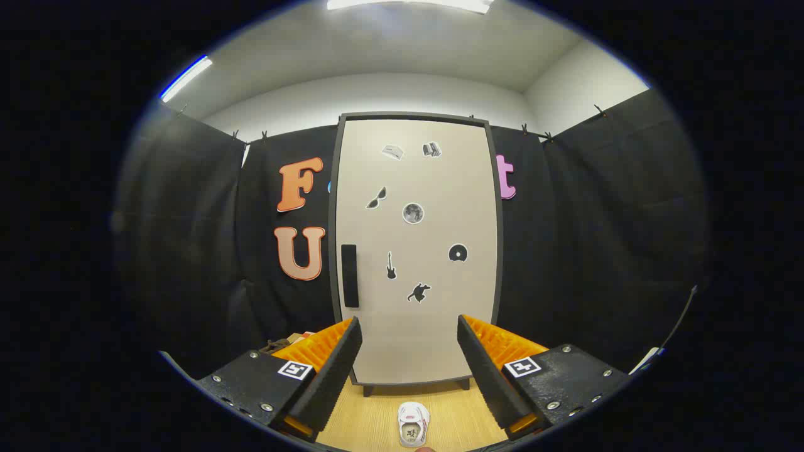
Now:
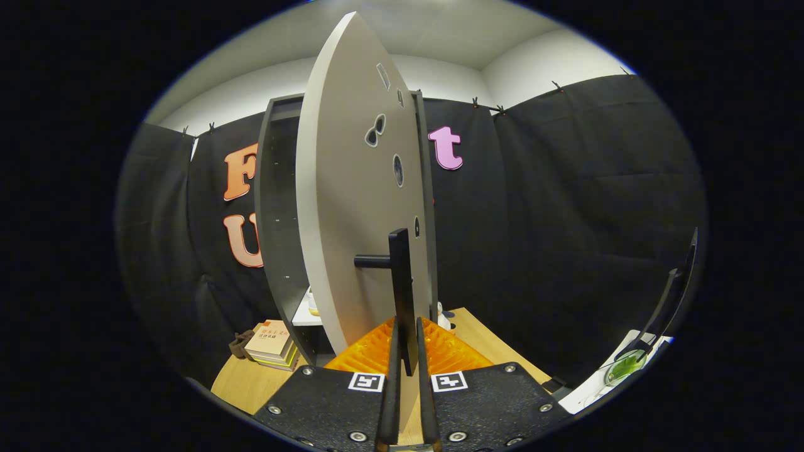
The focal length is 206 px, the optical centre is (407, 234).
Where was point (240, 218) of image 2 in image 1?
[292, 231]
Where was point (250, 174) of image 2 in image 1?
[306, 189]
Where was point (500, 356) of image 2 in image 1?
hidden
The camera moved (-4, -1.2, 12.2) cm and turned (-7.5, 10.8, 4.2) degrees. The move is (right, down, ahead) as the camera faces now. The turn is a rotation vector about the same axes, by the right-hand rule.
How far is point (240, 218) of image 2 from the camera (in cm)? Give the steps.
In image 1: (292, 231)
Lens distortion: too large to triangulate
Estimated depth ~ 72.1 cm
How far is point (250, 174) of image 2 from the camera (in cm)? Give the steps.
In image 1: (306, 189)
Lens distortion: too large to triangulate
Estimated depth ~ 71.0 cm
